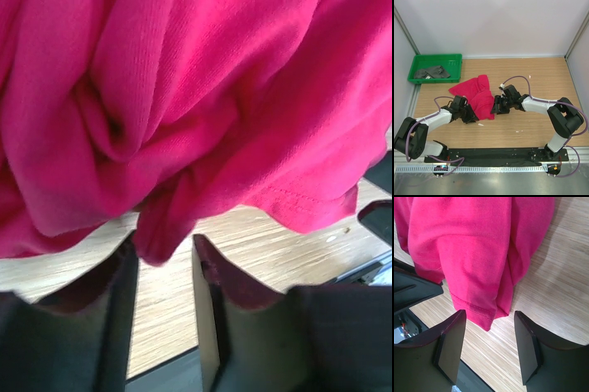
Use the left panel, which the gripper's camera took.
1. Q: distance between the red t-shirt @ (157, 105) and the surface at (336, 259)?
38.3 centimetres
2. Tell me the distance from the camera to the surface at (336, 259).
40.9 centimetres
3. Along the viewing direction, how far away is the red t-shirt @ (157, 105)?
8.9 centimetres
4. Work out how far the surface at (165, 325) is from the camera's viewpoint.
23.2 centimetres
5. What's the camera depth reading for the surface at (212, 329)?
7.5 centimetres
